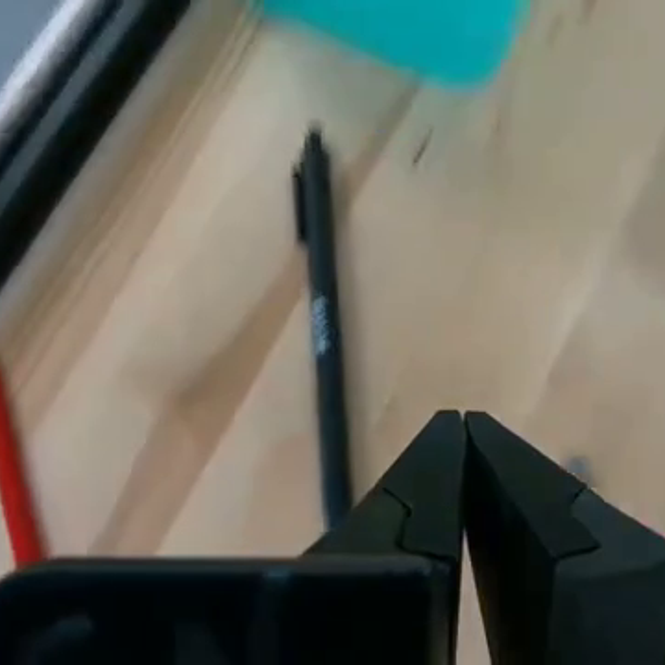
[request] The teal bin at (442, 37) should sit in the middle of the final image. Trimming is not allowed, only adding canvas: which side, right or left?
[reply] Right
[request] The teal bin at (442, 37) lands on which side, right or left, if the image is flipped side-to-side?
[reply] Left
